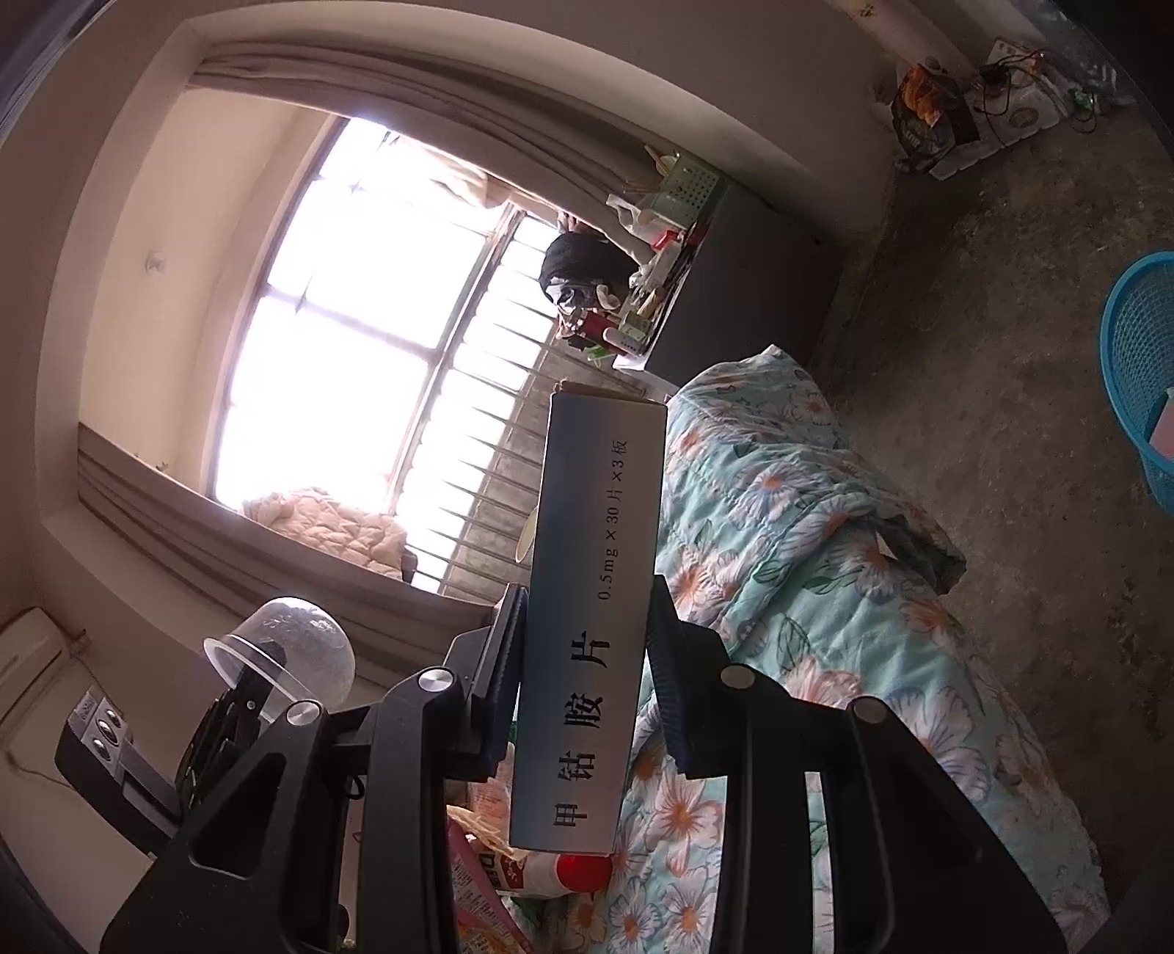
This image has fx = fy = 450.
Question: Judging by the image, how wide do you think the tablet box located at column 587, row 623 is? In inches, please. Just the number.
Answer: 1.0

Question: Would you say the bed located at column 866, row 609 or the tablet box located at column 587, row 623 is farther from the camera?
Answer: bed

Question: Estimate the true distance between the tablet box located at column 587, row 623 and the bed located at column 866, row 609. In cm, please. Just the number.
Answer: 16.3

